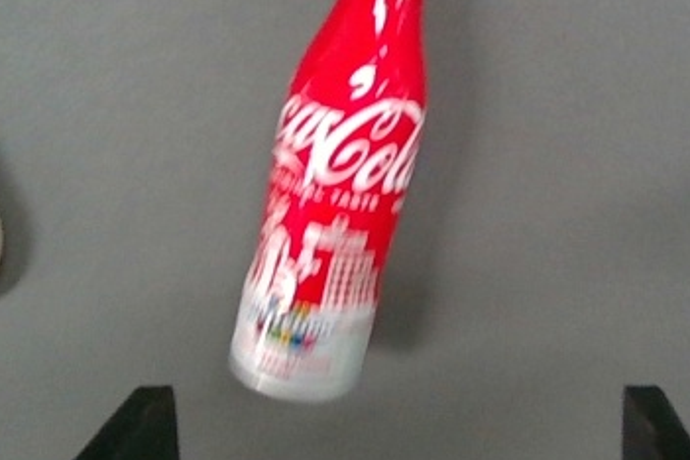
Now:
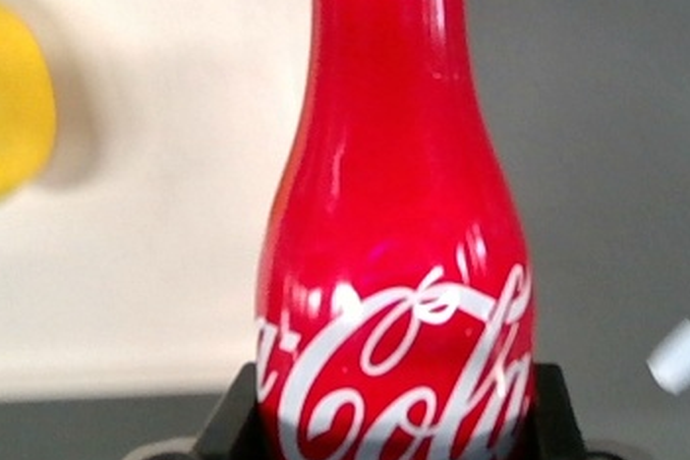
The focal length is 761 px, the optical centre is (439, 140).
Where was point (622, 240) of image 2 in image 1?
[196, 69]
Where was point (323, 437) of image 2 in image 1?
moved
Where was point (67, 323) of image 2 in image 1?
out of view
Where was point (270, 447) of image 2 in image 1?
on the gripper
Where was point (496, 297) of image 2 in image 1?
moved
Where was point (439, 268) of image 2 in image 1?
moved
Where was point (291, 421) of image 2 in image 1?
moved
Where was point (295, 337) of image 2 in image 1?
moved
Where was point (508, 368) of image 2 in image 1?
moved
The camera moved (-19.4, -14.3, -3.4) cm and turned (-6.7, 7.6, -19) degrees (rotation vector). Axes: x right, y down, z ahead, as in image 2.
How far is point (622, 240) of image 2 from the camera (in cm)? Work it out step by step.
Match in image 1: (196, 69)
Lens distortion: small
With the camera's turn undone = (196, 69) rotated by (6.7, -7.6, 19) degrees = (129, -126)
Disparity in x = 129 − 622 = -493 px
Pixels from centre = 129 − 439 = -310 px
Depth = (focal length × move right − pixels from centre × move ahead) / disparity = (761 × (-19.4) − (-310) × (-3.4)) / (-493) = (-14763.4 − 1054) / (-493) = -15817.4 / (-493) = 32.1 cm
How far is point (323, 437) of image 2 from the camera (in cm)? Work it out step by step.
Match in image 1: it moved, so can't triangulate
Estimated depth ≈ 12.0 cm
